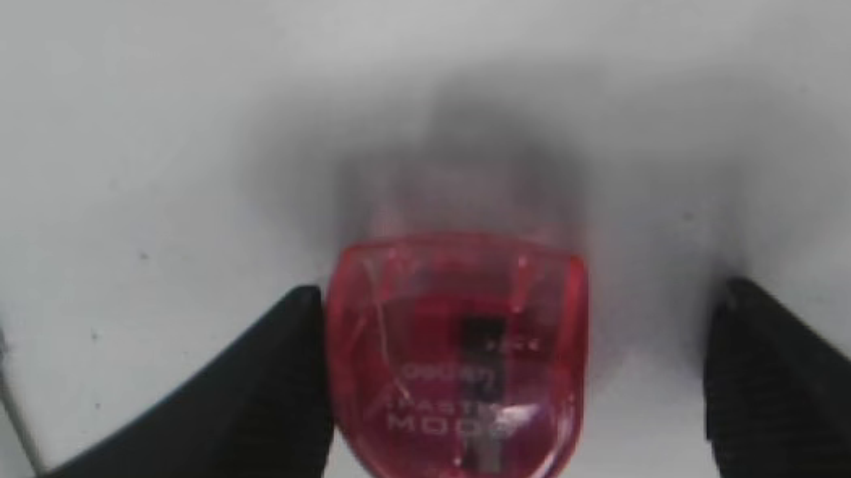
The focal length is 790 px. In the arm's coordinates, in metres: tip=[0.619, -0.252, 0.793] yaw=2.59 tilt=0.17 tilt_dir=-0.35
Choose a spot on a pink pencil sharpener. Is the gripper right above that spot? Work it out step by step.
Pink pencil sharpener: pixel (457, 373)
Going straight down, the gripper lands at: (514, 306)
Gap right in the picture ≈ -0.006 m
Gap up in the picture ≈ 0.001 m
Picture right, in the arm's axes = (cos(yaw), sin(yaw)) = (cos(2.59), sin(2.59)) = (-0.852, 0.524)
Picture up, in the arm's axes = (-sin(yaw), cos(yaw)) = (-0.524, -0.852)
Move = gap right × picture right + gap up × picture up = -0.006 × (-0.852, 0.524) + 0.001 × (-0.524, -0.852) = (0.005, -0.004) m
Goal = tip + move = (0.619, -0.252) + (0.005, -0.004) = (0.624, -0.256) m
Length of the move = √(0.005² + (-0.004)²) = 0.006 m
Lined up (within 0.02 m)? 0.006 < 0.02, so yes
